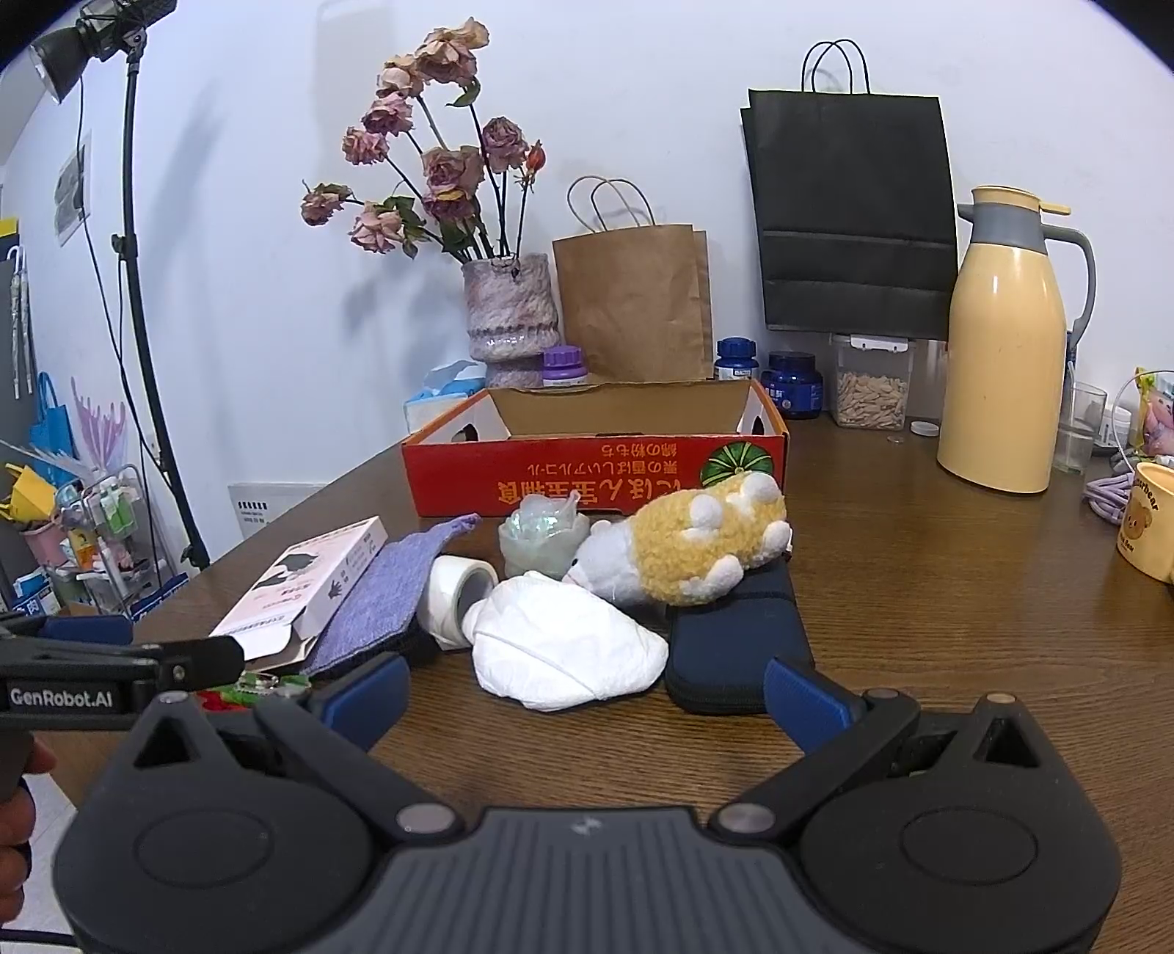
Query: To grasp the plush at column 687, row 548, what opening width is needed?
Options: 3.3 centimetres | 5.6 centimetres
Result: 5.6 centimetres
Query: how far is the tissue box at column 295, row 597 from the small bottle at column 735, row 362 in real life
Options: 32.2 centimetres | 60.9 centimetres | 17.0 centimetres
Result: 60.9 centimetres
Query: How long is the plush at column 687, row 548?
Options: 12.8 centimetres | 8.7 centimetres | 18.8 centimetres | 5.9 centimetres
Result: 12.8 centimetres
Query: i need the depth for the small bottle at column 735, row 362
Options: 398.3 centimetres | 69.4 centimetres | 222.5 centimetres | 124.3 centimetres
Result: 69.4 centimetres
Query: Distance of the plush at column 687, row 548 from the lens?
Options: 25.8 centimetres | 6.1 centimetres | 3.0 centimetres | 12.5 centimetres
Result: 25.8 centimetres
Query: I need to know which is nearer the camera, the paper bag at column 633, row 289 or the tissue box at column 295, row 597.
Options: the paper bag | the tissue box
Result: the tissue box
